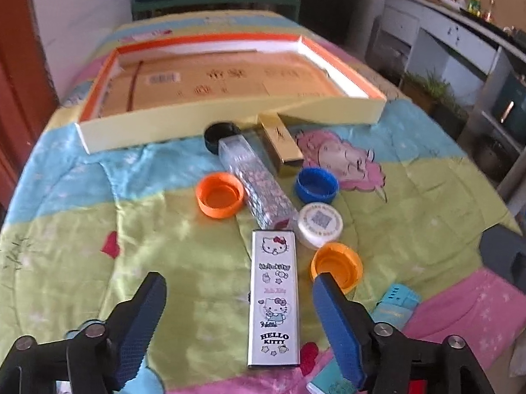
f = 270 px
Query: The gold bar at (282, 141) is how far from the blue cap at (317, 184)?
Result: 4.2 cm
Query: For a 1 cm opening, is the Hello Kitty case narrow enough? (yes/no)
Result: no
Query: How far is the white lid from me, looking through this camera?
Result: 15.7 cm
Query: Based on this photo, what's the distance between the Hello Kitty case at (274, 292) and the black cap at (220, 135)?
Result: 13.1 cm
